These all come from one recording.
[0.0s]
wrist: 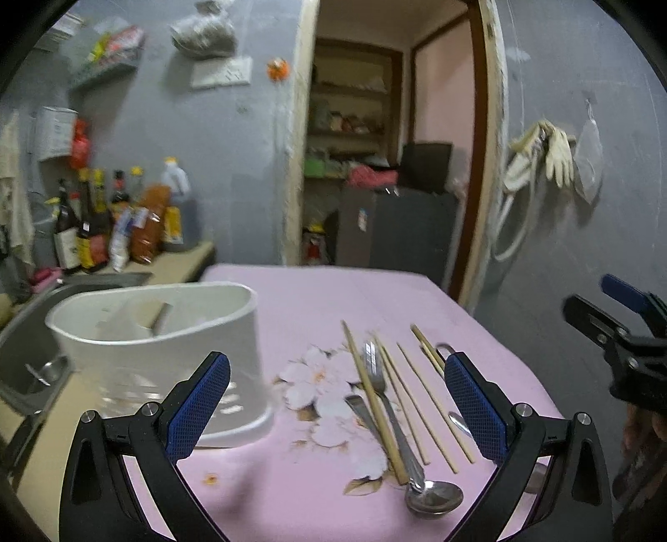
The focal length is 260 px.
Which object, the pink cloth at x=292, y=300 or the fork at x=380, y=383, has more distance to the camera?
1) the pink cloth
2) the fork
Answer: 1) the pink cloth
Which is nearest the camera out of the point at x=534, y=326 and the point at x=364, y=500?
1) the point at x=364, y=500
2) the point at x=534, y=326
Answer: 1) the point at x=364, y=500
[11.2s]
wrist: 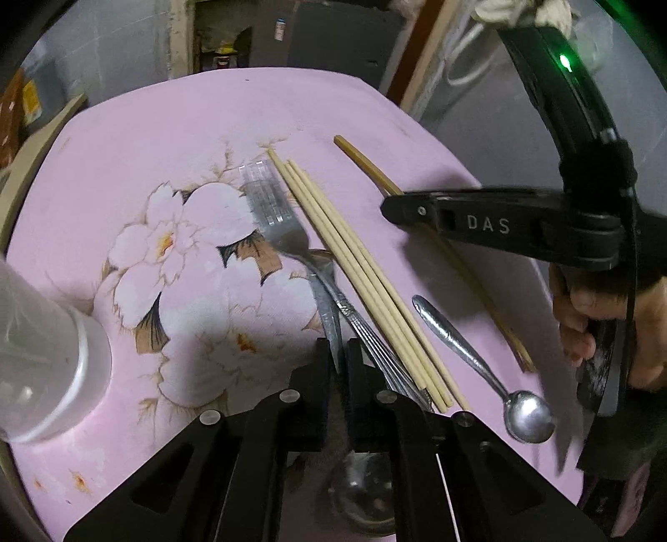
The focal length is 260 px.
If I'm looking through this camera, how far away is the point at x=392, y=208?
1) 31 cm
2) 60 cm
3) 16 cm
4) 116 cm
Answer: 3) 16 cm
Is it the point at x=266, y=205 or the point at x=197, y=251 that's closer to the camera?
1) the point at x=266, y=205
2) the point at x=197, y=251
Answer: 2) the point at x=197, y=251
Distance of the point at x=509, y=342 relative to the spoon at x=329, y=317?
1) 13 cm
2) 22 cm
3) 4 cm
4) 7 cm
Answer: 1) 13 cm
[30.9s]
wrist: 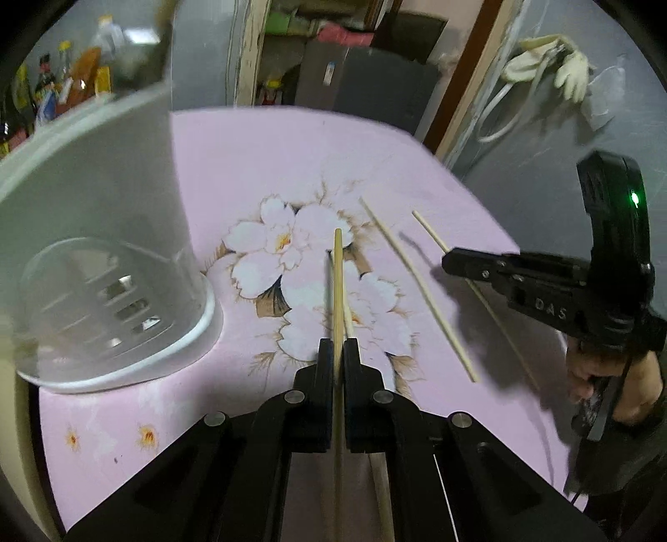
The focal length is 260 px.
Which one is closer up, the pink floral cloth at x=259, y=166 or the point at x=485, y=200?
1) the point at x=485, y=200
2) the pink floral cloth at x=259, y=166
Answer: 2) the pink floral cloth at x=259, y=166
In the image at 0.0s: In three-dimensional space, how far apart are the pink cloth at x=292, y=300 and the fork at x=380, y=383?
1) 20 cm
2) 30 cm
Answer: 1) 20 cm
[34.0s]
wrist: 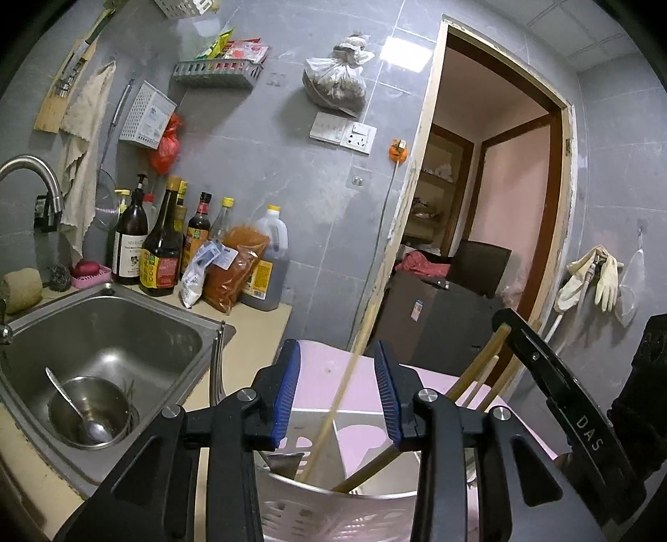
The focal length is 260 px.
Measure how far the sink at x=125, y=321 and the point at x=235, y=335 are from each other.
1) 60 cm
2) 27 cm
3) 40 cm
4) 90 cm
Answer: 2) 27 cm
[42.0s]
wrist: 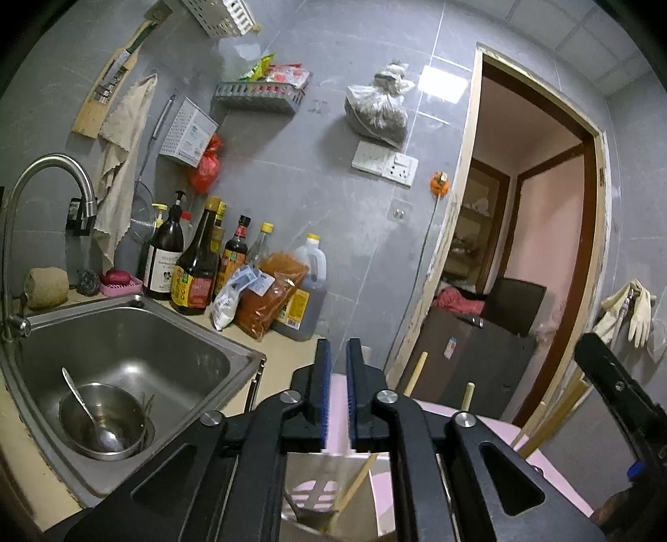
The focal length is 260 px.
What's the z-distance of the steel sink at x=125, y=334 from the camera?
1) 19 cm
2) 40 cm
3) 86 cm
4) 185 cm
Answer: 2) 40 cm
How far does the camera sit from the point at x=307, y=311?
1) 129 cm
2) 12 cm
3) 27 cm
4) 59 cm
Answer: 4) 59 cm
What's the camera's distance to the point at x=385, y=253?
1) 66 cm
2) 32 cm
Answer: 1) 66 cm
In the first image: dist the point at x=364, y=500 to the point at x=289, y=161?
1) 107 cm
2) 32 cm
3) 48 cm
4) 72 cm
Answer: 4) 72 cm
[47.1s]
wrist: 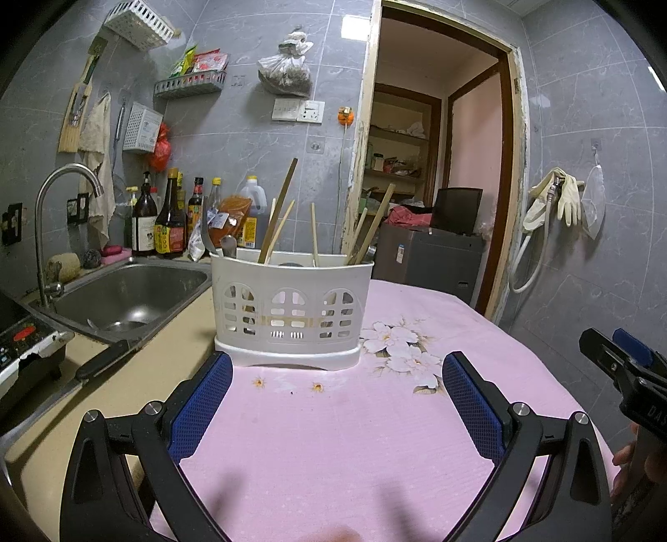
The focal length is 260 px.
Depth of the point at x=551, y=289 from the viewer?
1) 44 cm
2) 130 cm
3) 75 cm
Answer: 3) 75 cm
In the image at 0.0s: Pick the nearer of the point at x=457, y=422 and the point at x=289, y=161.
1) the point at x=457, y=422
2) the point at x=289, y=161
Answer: 1) the point at x=457, y=422
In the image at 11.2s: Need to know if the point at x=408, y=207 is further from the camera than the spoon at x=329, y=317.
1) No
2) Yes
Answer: 2) Yes
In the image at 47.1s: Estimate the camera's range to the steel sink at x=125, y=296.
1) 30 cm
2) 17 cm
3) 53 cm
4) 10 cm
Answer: 3) 53 cm
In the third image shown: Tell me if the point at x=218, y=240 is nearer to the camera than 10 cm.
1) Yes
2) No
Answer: 2) No
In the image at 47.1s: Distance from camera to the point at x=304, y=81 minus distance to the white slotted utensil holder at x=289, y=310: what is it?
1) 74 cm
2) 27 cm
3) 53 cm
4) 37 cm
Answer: 4) 37 cm
